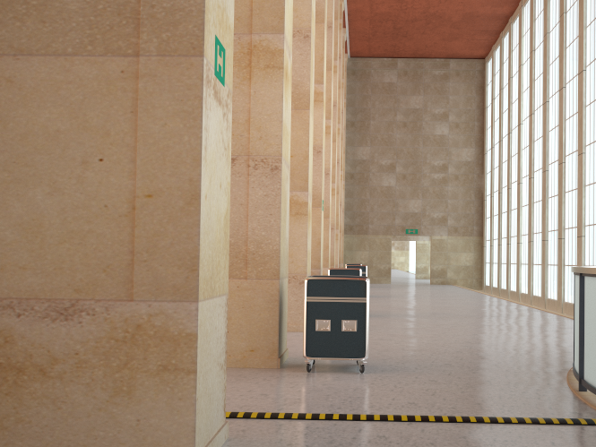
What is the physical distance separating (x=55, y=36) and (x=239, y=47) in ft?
22.4

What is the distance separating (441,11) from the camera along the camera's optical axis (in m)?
49.0

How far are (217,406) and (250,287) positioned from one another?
5.71 m

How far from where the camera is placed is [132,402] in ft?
21.9

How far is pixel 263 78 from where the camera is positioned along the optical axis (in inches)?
528

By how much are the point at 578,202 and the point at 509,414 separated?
25.8 metres

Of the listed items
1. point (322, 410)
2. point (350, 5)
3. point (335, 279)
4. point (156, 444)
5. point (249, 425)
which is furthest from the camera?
point (350, 5)

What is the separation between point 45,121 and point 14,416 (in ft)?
8.15

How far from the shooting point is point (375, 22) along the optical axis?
170ft

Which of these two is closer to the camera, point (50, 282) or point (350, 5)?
point (50, 282)

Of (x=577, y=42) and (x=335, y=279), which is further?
(x=577, y=42)

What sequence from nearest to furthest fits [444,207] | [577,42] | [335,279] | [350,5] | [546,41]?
[335,279], [577,42], [546,41], [350,5], [444,207]

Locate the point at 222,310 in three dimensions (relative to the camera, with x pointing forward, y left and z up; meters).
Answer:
(7.83, 0.73, -0.85)

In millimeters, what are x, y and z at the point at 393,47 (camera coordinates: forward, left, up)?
(57832, -7024, 12844)

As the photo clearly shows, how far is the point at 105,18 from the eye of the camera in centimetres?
688

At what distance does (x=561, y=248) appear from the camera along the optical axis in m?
35.9

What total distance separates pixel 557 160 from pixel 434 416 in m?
30.8

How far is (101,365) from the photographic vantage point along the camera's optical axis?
6.72m

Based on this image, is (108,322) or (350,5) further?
(350,5)

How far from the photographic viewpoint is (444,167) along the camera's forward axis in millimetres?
60105

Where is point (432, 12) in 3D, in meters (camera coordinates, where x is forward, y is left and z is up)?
(49.39, -8.42, 13.19)

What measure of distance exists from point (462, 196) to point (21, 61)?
55053 millimetres

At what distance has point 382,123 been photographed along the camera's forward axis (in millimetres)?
60641
